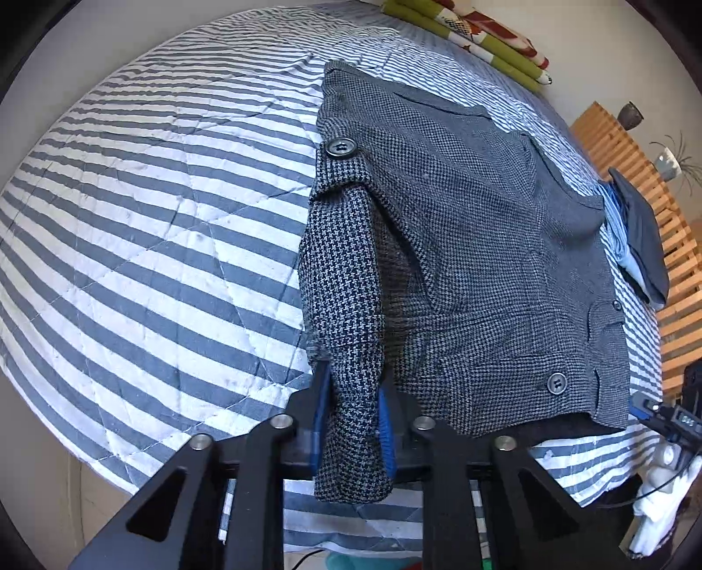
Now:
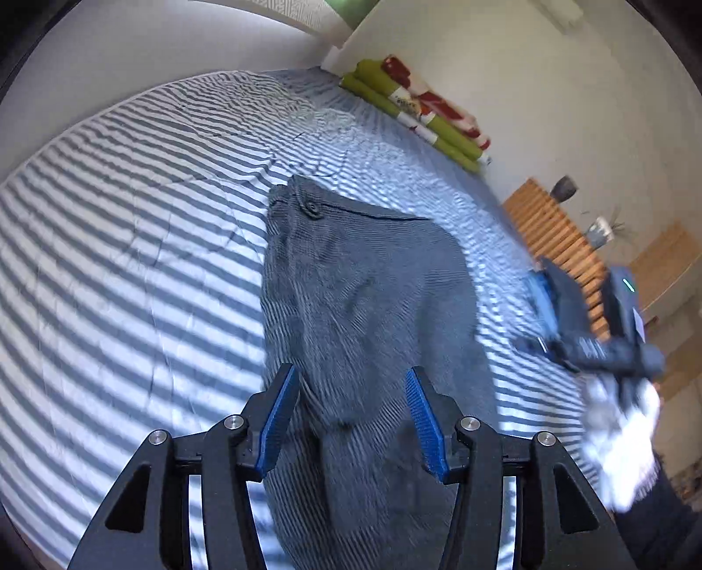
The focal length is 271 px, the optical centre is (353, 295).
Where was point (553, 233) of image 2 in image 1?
[621, 159]
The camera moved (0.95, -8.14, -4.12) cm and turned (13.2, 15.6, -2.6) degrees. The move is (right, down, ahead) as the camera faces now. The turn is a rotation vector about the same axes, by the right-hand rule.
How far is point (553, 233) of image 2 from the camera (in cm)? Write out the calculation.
Match in image 1: (621, 159)
Lens distortion: too large to triangulate
Depth ~ 127.2 cm
